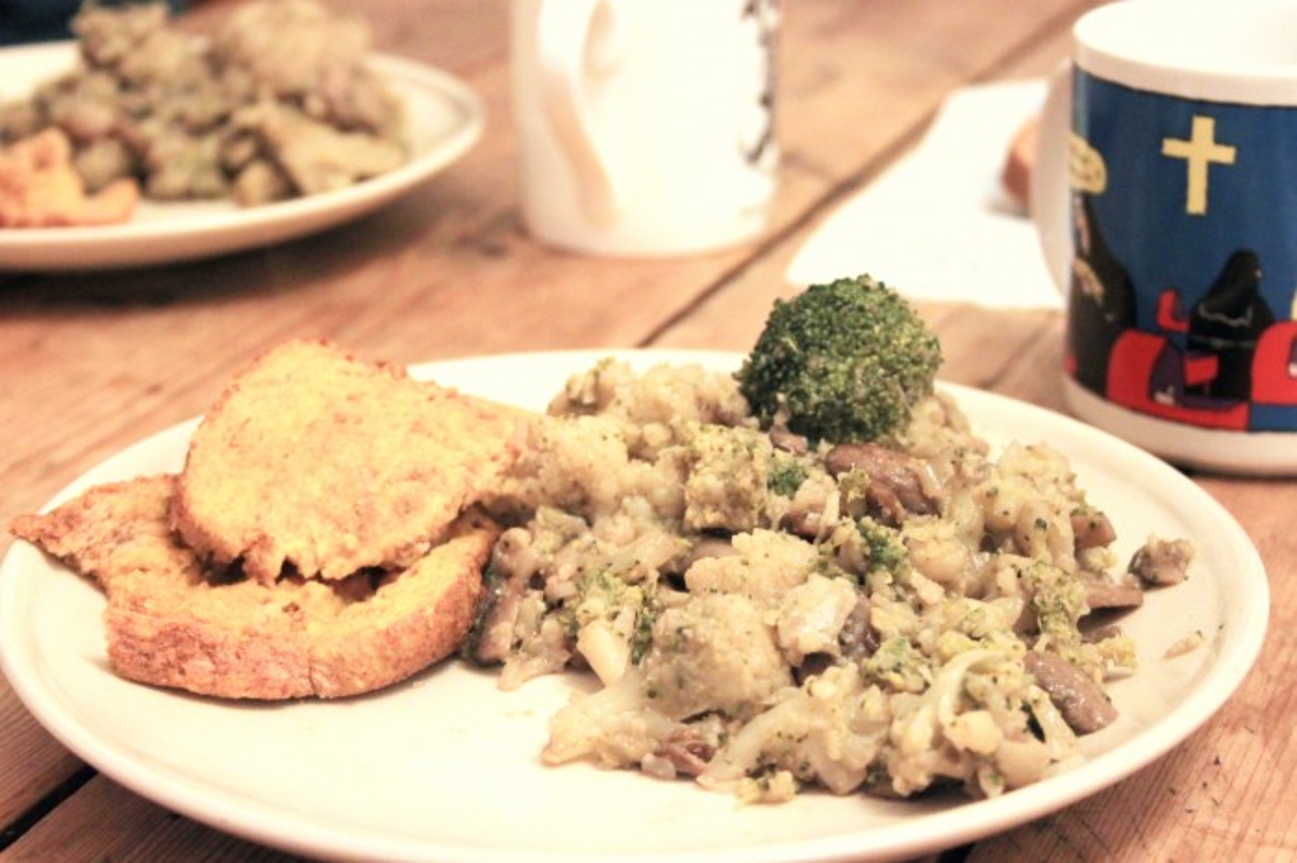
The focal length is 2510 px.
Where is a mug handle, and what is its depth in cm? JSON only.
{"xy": [1053, 178], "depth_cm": 69.2}
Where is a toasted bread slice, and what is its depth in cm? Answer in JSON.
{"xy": [252, 613], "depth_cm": 50.6}
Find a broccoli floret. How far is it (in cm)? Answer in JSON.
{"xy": [842, 362], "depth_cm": 54.0}
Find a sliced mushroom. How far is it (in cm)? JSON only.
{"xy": [884, 480], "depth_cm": 51.6}
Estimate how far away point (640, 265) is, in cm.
81.1
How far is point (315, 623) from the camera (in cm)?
50.6
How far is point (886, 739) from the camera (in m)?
0.460
